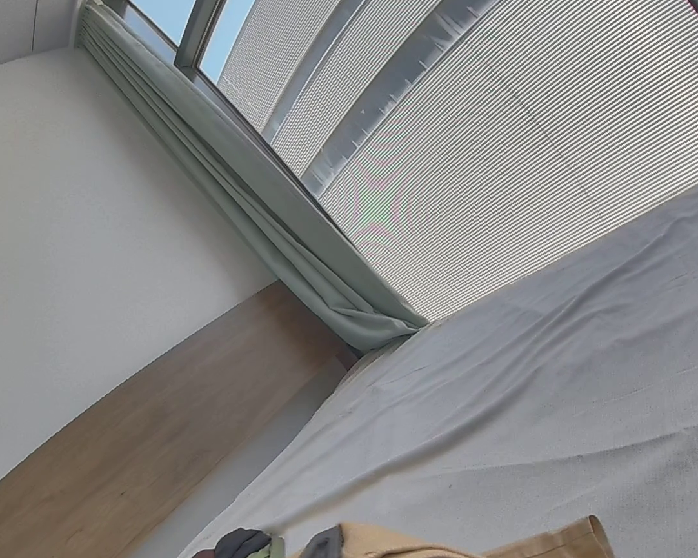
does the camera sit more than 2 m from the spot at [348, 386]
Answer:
no
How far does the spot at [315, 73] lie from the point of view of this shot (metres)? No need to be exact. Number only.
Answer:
1.15
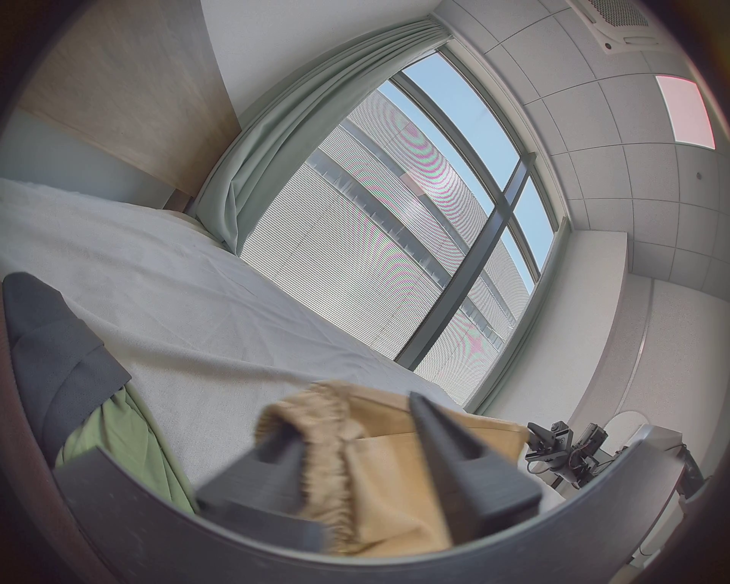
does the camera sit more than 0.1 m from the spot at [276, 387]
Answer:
yes
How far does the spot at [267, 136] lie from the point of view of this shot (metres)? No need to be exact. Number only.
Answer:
0.67
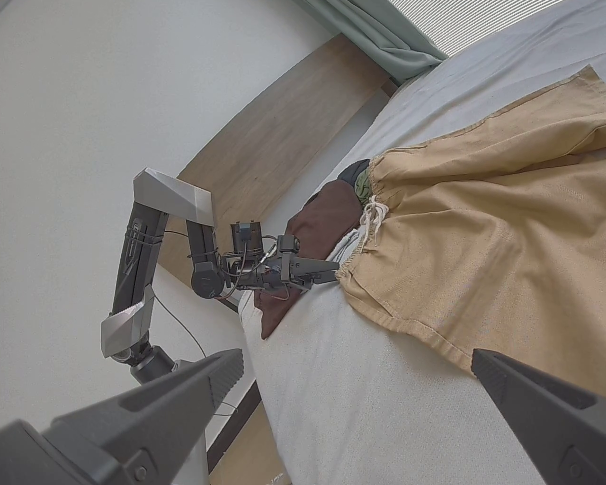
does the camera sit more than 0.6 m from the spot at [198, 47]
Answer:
yes
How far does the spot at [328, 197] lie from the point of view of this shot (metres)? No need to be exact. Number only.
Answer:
0.64
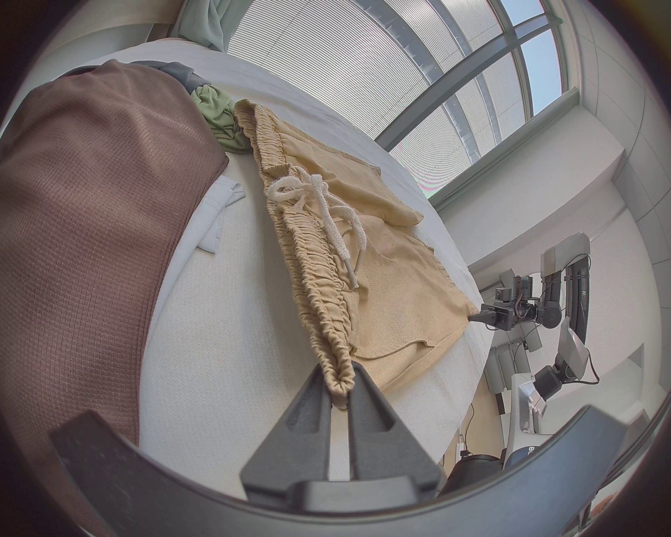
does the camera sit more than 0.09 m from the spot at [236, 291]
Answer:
yes
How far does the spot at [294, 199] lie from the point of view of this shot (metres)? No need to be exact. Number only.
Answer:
0.13
